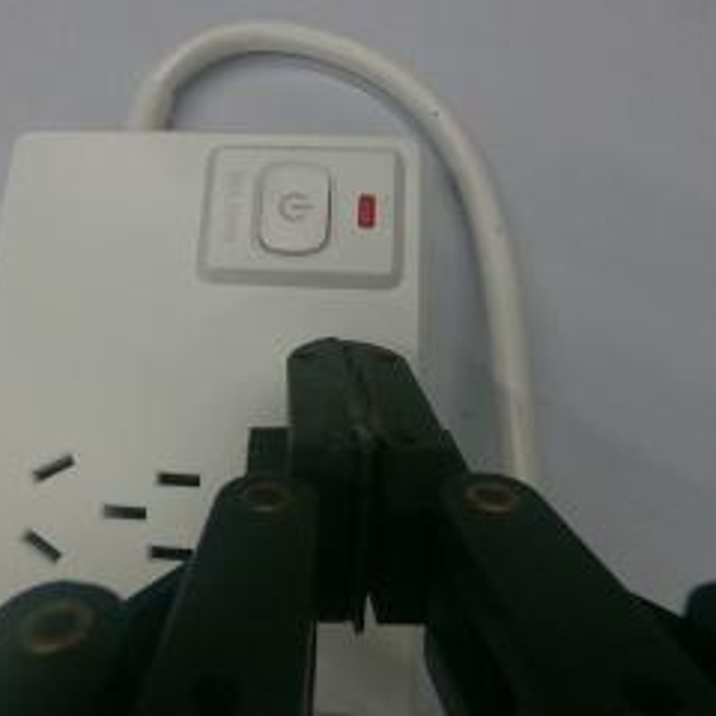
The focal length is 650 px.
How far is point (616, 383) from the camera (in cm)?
13.6
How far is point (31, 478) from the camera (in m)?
0.118
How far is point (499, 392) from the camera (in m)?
0.125
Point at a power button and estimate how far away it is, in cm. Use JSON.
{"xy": [293, 213], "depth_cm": 12.2}
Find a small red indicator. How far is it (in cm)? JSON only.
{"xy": [368, 198], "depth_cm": 12.2}
